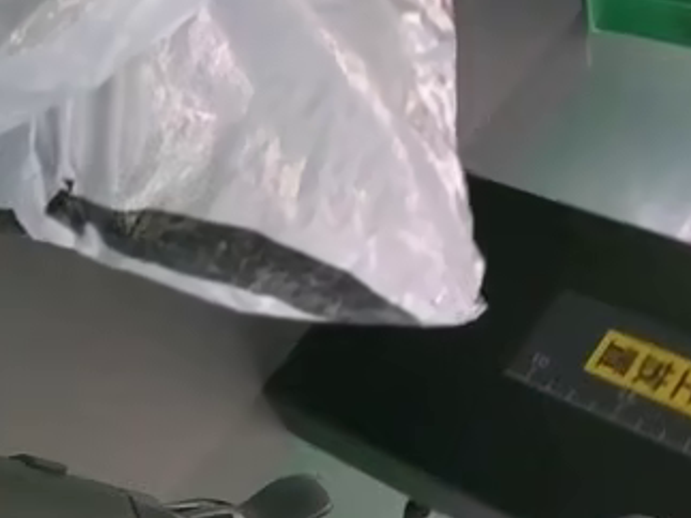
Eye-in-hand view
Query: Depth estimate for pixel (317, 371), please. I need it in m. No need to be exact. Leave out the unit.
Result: 0.36
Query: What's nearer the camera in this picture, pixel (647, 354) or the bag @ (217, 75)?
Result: bag @ (217, 75)
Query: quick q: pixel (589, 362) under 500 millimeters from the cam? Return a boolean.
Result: true
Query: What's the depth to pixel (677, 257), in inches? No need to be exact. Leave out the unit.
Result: 13
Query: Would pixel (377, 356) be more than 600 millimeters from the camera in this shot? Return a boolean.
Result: false
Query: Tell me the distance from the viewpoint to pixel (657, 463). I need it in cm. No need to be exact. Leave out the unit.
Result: 29
